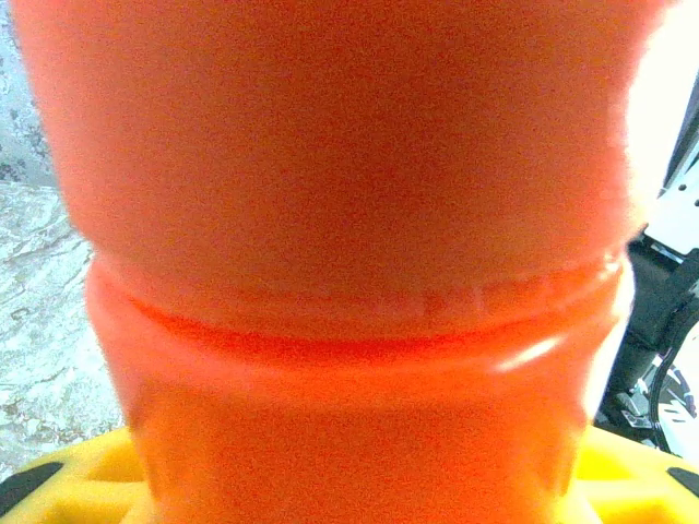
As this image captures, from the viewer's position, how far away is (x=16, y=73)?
52.2cm

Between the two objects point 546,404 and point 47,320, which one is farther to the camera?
point 47,320

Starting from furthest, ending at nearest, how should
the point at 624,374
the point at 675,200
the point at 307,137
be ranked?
the point at 624,374
the point at 675,200
the point at 307,137

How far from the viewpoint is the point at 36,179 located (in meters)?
0.594

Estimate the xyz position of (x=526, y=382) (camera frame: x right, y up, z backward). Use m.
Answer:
(0.021, -0.014, -0.051)

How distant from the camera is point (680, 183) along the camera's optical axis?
0.324m

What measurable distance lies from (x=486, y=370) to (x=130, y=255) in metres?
0.045

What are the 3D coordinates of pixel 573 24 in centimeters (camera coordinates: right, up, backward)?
(2.1, 2.3, -4.0)

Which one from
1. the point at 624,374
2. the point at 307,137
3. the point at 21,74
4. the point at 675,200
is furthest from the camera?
the point at 21,74

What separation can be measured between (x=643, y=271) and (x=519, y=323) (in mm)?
346

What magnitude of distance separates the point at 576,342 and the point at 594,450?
28 millimetres

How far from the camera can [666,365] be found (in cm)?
35.9

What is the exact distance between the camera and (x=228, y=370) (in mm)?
50

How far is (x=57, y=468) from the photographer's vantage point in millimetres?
61

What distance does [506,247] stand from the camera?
0.160ft

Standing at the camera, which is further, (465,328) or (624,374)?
(624,374)

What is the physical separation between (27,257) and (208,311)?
18.16 inches

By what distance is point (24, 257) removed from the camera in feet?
1.329

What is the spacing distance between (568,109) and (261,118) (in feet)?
0.102

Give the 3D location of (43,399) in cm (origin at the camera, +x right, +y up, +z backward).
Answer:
(-21.0, -9.2, -28.6)

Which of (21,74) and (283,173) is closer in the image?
(283,173)

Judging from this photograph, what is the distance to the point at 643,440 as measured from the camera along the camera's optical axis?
0.354 meters
